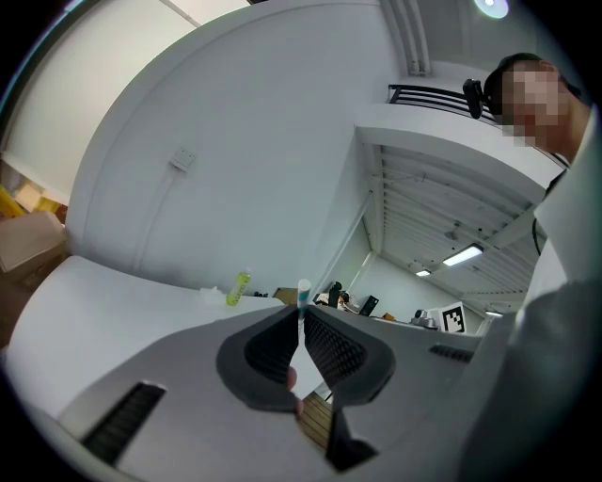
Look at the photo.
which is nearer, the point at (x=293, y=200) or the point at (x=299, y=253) The point at (x=293, y=200).
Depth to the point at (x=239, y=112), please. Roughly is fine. 0.5 meters.
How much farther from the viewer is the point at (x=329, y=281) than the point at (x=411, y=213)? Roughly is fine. 0.7 meters.
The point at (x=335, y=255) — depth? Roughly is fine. 1.9 meters.
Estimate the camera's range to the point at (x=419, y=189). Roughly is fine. 1.5 meters.
